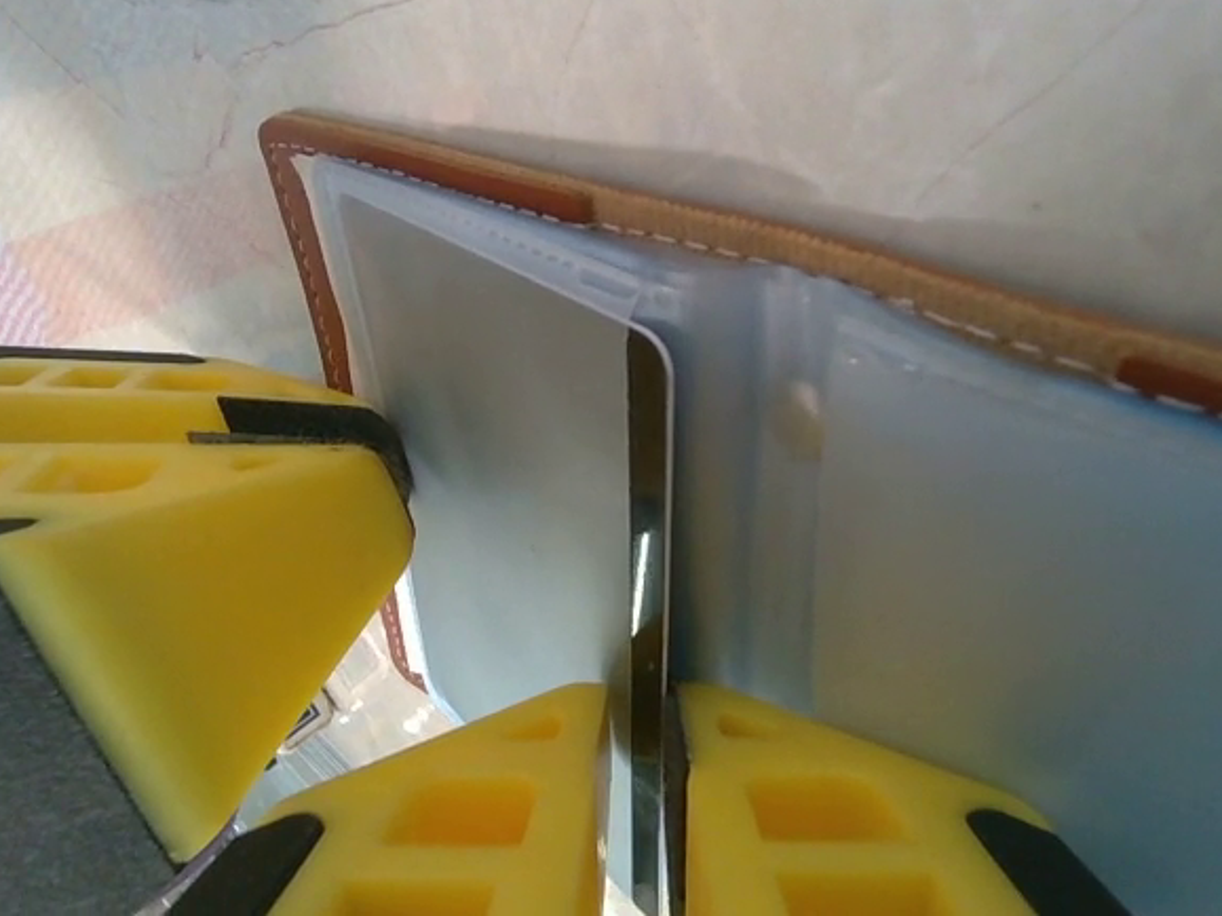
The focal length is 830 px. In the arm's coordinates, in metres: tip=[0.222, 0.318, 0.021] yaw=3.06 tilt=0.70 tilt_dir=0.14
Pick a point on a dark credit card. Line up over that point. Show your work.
Dark credit card: at (648, 494)
Where the gripper would land: (646, 716)
Gap right in the picture ≈ -0.002 m
Gap up in the picture ≈ 0.029 m
Picture right, in the arm's axes = (cos(yaw), sin(yaw)) = (cos(3.06), sin(3.06)) = (-0.997, 0.082)
Picture up, in the arm's axes = (-sin(yaw), cos(yaw)) = (-0.082, -0.997)
Move = gap right * picture right + gap up * picture up = -0.002 * (-0.997, 0.082) + 0.029 * (-0.082, -0.997) = (0.000, -0.029) m
New position = tip + move = (0.222, 0.318) + (0.000, -0.029) = (0.222, 0.289) m
Distance to move = sqrt(0.000^2 + (-0.029)^2) = 0.029 m
Already lined up (within 0.02 m)? 0.029 >= 0.02, so no
